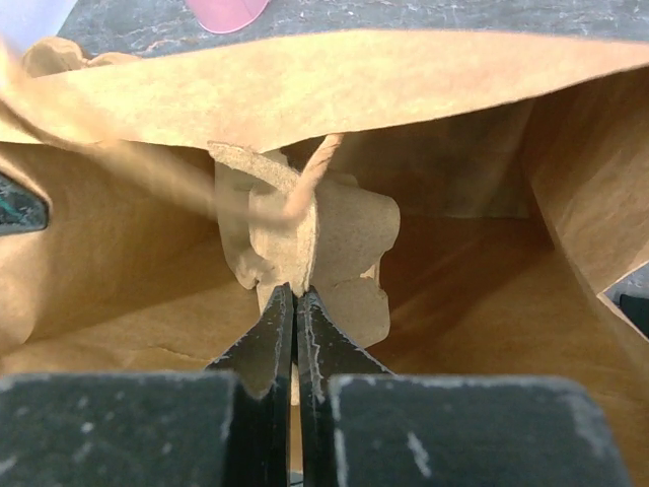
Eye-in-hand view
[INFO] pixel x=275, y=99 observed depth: 0.132 m
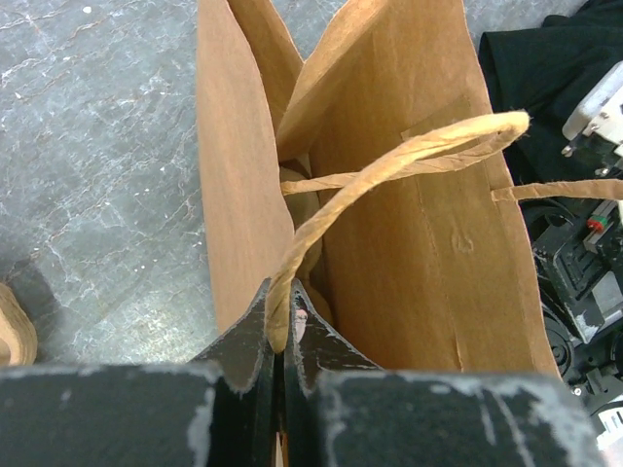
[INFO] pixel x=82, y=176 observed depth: 0.404 m
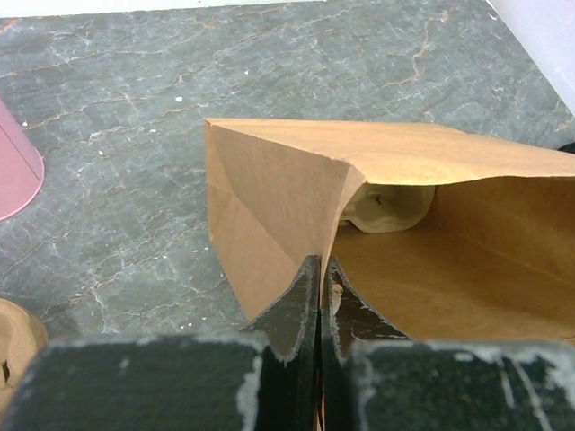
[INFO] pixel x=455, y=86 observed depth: 0.599 m
